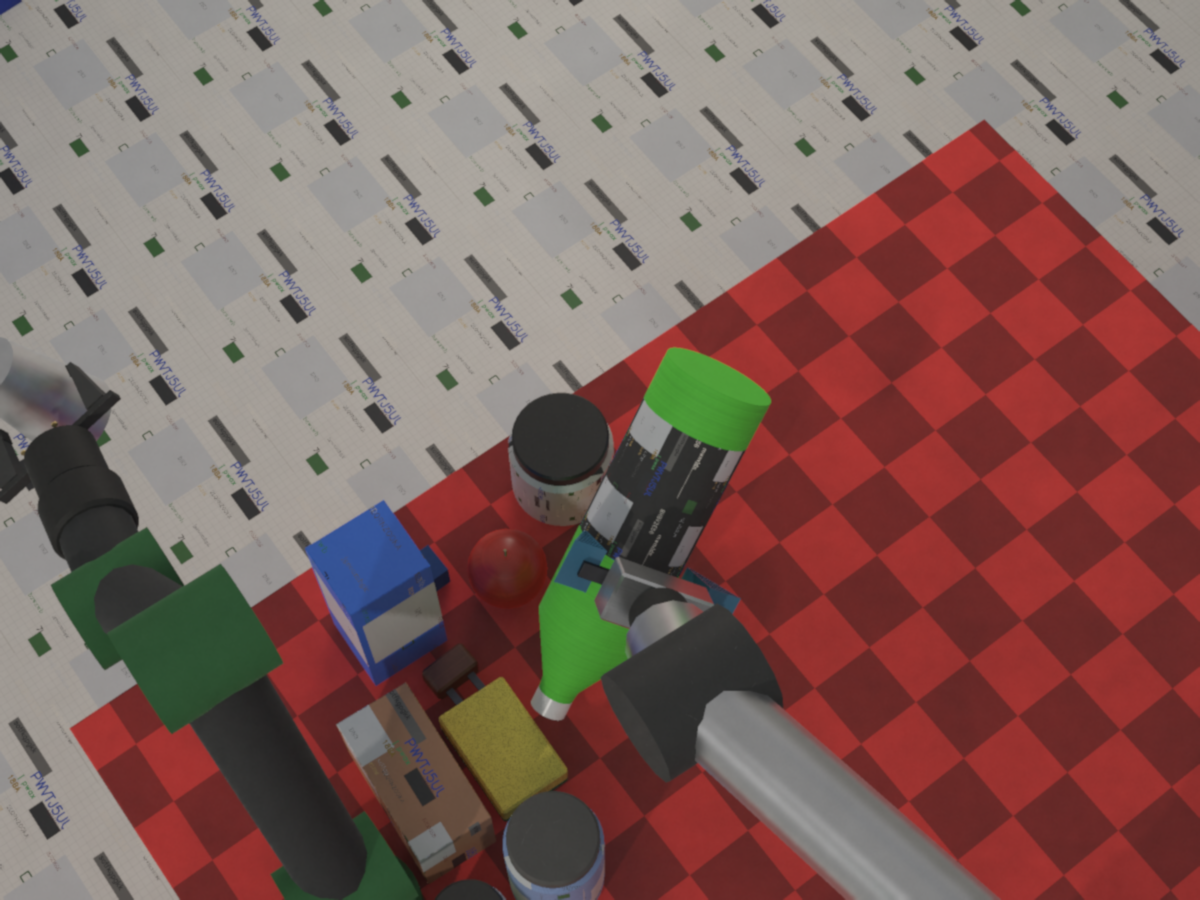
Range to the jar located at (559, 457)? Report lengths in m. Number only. 1.50
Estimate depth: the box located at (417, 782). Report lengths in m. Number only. 1.40
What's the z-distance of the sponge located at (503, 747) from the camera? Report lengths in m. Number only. 1.46
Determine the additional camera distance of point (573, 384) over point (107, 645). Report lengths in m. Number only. 1.03
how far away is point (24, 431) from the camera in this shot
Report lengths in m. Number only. 1.48
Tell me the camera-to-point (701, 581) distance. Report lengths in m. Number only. 1.39
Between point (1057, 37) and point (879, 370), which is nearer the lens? point (879, 370)
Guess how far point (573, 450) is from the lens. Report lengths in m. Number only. 1.50
